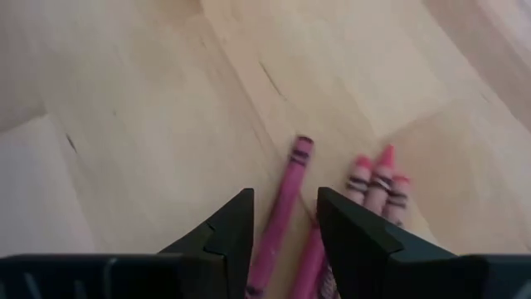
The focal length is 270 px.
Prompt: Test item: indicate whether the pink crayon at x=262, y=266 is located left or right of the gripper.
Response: left

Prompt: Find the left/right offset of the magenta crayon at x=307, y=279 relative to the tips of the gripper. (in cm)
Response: right 0.8 cm

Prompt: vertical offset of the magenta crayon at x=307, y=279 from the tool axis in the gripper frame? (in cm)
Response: down 3.4 cm

